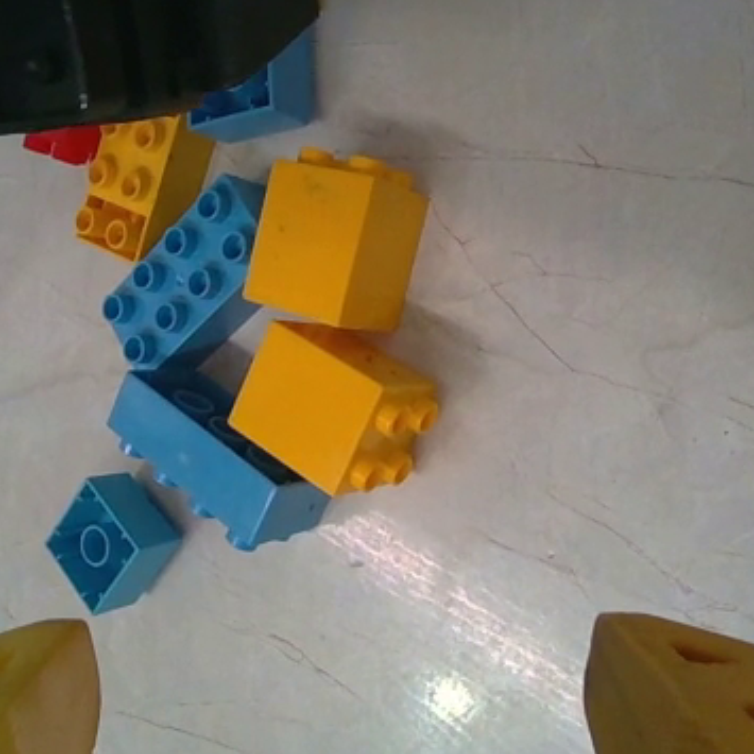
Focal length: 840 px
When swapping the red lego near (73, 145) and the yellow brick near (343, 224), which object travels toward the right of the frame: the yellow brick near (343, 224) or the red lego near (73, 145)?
the red lego
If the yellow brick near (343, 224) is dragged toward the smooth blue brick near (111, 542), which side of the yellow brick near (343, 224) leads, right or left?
left
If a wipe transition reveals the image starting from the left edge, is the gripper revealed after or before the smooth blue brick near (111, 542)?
after
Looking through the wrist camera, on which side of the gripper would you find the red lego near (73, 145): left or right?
left
